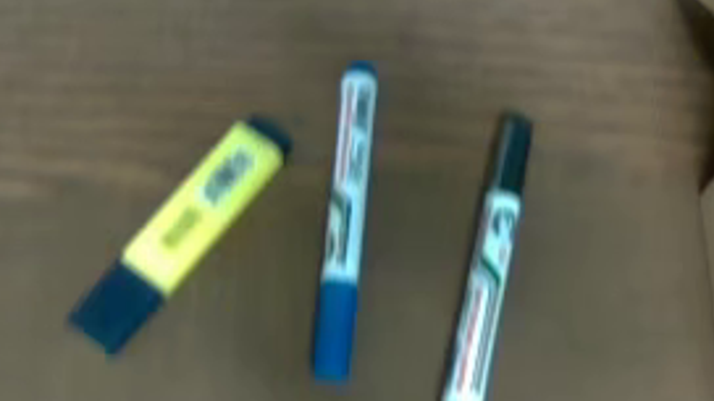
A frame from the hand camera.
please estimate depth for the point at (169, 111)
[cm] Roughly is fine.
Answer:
Around 39 cm.
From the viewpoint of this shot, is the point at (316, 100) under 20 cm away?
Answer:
No.
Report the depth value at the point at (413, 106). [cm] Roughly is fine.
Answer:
Around 39 cm.
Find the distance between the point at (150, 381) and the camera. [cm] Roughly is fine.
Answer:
Around 34 cm.
